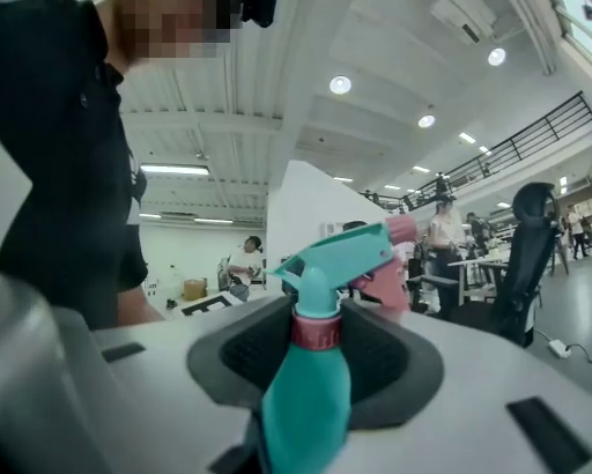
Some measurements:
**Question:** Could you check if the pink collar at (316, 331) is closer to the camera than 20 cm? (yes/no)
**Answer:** yes

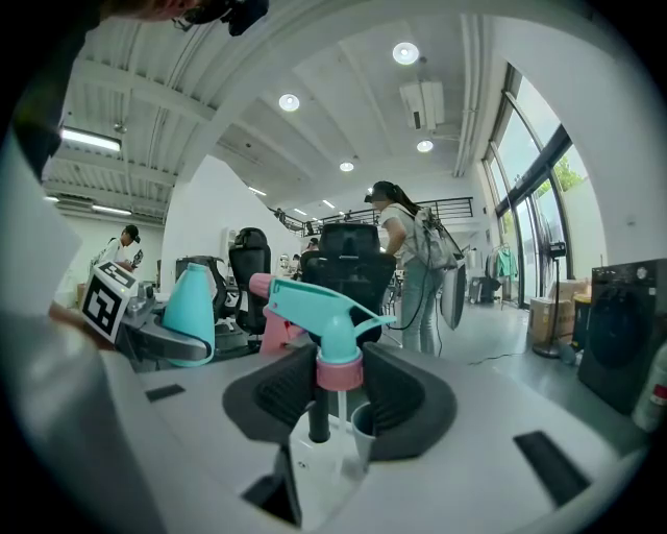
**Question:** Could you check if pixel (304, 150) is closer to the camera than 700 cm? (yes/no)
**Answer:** yes

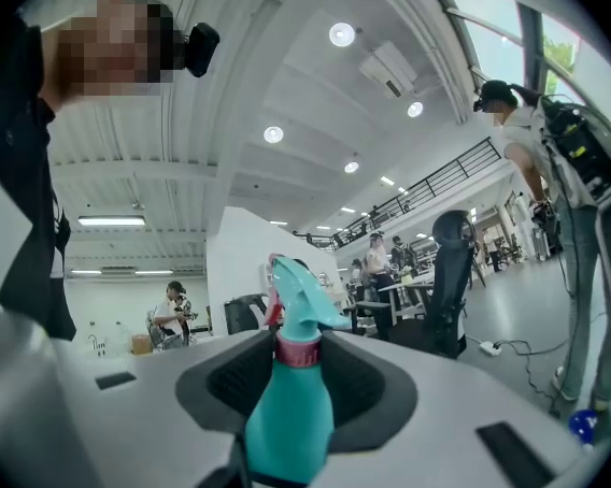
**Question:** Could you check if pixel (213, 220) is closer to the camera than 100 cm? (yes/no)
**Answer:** no

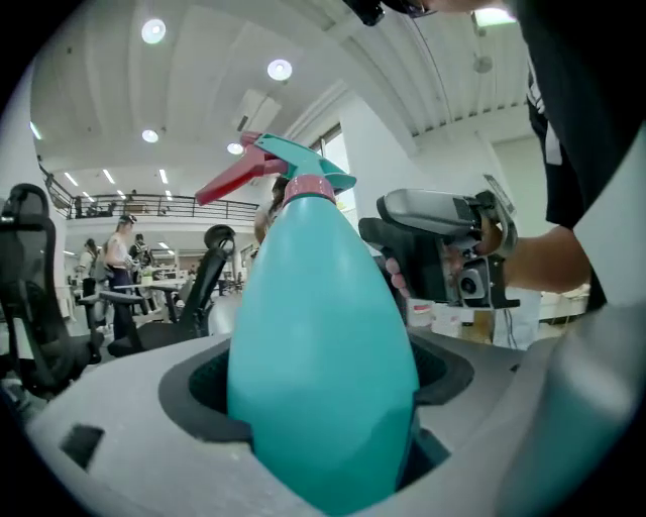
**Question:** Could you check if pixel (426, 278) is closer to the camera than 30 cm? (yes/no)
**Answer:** yes

